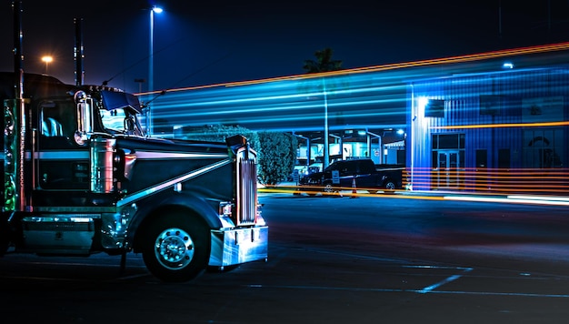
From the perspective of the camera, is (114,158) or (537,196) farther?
(537,196)

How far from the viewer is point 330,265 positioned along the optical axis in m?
11.2

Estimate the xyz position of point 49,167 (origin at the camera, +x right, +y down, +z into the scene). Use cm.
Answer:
(-333, 7, 962)

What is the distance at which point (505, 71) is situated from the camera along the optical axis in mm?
36594

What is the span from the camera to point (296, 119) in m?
41.7

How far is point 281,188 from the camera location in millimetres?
36562

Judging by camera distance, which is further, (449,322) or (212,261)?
(212,261)

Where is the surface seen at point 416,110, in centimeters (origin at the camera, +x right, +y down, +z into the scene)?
(788, -306, 4044)

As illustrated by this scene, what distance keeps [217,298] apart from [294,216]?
13029mm

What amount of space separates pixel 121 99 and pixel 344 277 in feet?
13.8

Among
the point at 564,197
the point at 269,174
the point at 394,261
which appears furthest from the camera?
the point at 269,174

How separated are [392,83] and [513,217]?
17.4 meters

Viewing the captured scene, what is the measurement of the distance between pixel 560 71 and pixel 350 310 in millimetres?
31516

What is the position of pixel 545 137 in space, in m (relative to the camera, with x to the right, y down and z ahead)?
(14.37, -1.32, 37.31)

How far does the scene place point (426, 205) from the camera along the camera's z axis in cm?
2723

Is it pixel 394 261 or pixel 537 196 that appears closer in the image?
pixel 394 261

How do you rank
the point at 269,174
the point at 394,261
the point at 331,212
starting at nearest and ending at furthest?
the point at 394,261, the point at 331,212, the point at 269,174

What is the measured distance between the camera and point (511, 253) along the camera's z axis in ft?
42.1

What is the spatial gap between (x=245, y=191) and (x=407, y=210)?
1507 cm

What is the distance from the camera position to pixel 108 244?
934 centimetres

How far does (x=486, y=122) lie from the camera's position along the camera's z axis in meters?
38.4

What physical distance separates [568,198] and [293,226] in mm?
16486

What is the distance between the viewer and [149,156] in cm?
948
